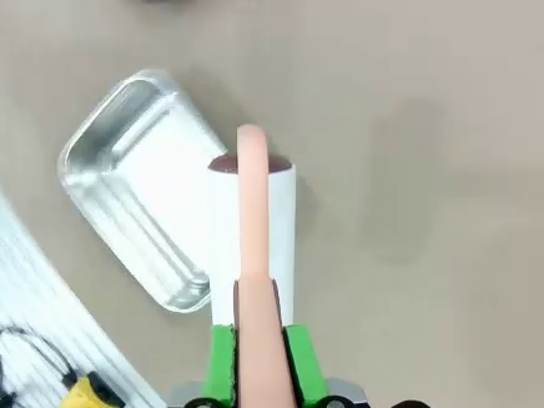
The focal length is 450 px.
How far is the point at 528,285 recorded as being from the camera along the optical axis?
0.364 m

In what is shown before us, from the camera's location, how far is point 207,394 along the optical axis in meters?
0.120

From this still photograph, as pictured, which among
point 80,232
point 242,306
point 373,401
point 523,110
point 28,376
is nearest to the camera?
point 242,306

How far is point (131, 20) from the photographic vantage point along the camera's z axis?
40.6 centimetres

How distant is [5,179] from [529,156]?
1.782 ft

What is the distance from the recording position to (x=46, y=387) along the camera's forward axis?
67.1cm

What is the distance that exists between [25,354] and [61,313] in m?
0.132

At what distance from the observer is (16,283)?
2.148 ft

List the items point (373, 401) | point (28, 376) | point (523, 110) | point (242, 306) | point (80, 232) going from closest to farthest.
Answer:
point (242, 306)
point (523, 110)
point (373, 401)
point (80, 232)
point (28, 376)

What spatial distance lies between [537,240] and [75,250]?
45.9 centimetres

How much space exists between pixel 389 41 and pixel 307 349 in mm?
303

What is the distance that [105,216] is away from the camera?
0.391m

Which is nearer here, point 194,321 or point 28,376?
point 194,321

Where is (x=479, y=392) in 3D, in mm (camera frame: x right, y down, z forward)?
(205, 181, 384)

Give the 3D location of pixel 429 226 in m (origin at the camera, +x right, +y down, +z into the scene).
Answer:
(0.137, 0.018, 0.377)

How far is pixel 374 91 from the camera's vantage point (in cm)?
37.1

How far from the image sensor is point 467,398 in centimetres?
38.7

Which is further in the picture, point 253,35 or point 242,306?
point 253,35

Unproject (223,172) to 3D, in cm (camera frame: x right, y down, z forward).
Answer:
(-2.2, -1.5, 20.8)

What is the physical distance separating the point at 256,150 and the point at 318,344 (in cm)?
27.4

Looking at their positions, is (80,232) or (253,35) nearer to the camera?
(253,35)

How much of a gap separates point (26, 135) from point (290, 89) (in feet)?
0.961

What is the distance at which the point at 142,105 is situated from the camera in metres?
0.400
